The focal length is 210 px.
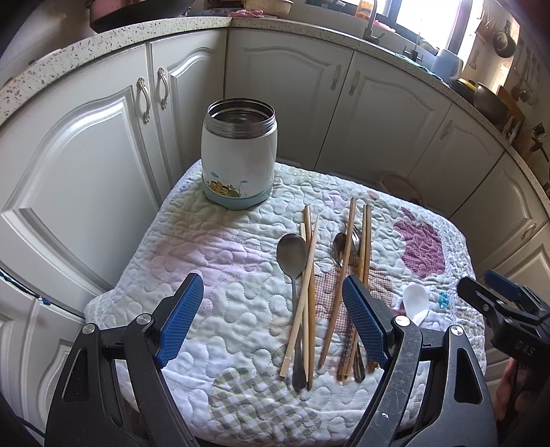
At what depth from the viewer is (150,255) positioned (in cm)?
23.0

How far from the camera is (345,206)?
328mm

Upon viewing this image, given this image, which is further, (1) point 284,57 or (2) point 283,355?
(1) point 284,57

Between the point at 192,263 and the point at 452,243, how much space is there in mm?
483

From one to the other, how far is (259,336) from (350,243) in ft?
0.538

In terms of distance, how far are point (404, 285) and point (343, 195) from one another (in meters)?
0.175

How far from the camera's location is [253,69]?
25.50 inches

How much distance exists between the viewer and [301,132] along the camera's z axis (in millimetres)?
849

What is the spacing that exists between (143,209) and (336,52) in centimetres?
79.1

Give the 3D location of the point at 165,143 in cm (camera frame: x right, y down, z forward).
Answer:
(-28.4, -21.9, 48.9)

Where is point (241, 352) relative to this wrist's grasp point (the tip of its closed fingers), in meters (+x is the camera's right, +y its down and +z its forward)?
(-0.031, 0.096, 0.058)

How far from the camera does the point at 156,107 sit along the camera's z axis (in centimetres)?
38.8

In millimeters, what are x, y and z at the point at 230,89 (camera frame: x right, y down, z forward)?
(-168, -556, 730)

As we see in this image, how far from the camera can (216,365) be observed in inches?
6.92

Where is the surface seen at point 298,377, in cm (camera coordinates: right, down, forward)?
(2.7, 15.6, 17.7)

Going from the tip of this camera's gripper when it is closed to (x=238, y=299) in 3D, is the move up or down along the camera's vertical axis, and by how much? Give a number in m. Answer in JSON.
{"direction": "down", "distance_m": 0.047}

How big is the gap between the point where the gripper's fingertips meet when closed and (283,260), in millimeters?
124

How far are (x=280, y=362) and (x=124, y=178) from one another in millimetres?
440

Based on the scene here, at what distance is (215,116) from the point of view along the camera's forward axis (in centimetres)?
23.3

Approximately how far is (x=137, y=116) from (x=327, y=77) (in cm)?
64.6

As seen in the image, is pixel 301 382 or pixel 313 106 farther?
pixel 313 106

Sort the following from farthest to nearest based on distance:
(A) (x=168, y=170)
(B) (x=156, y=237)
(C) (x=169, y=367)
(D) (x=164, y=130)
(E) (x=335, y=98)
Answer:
(E) (x=335, y=98) → (A) (x=168, y=170) → (D) (x=164, y=130) → (B) (x=156, y=237) → (C) (x=169, y=367)

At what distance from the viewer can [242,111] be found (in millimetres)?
246

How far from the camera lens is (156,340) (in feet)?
0.211

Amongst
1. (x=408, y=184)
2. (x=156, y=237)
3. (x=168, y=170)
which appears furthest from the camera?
(x=408, y=184)

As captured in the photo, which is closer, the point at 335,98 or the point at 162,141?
the point at 162,141

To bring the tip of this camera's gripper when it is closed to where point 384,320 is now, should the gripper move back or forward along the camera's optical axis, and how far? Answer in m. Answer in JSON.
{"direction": "back", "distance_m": 0.056}
